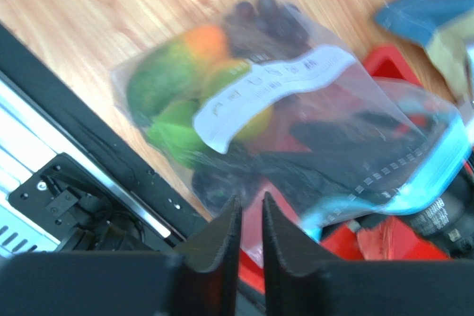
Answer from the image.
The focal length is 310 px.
Tell me how much farther the gripper must advance to line up with the black base rail at (112, 152). Use cm. Roughly is fine. Write numbers in words.
Answer: fourteen centimetres
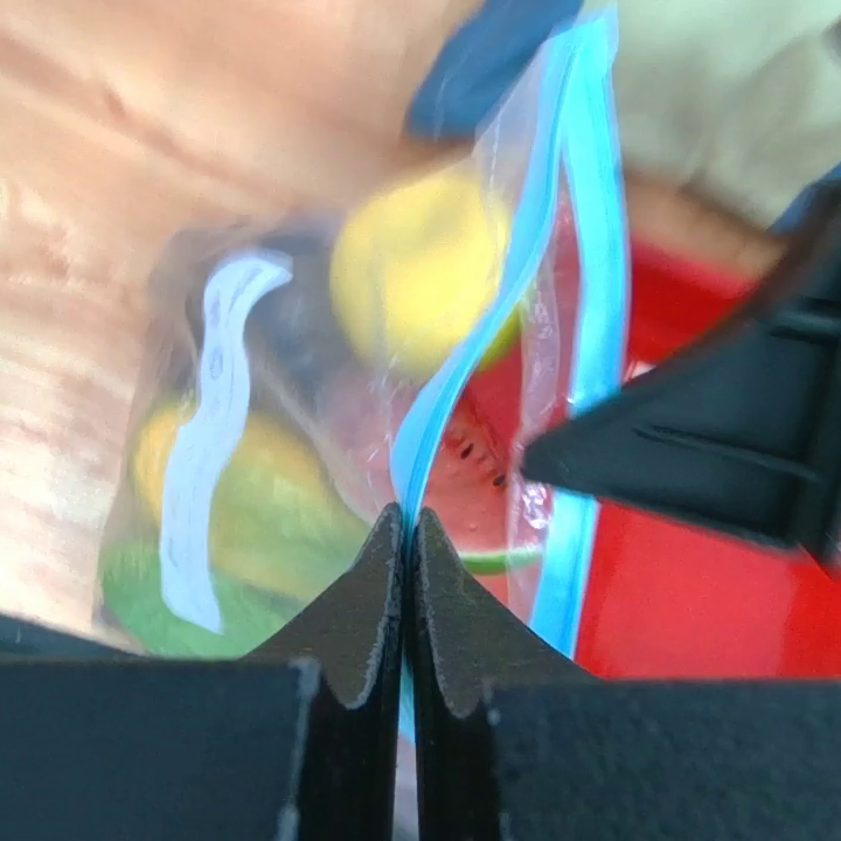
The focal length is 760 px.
Tell me how much farther the gripper must advance to line up with the red tray at (728, 614). Use cm. Roughly is fine. Write numbers in words.
Answer: fifteen centimetres
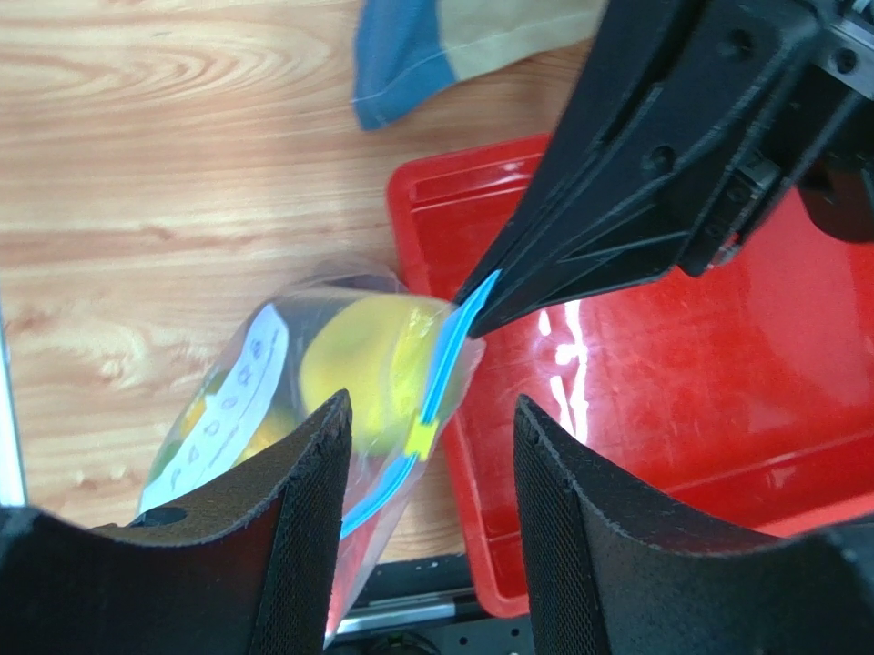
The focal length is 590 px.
Tell me how much farther the gripper must advance to line up with the zip-top bag at (324, 368). Use cm. Roughly is fine. Write numbers in words.
Answer: seven centimetres
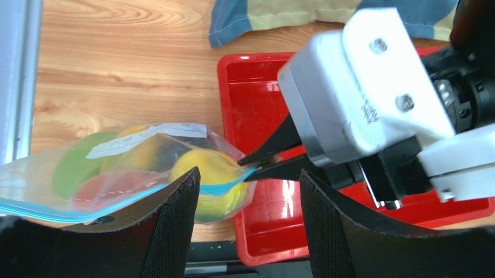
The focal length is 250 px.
Tell me how much farther the gripper must advance to line up with the red tray at (256, 104). Use cm. Roughly is fine. Write numbers in words.
Answer: twenty-four centimetres
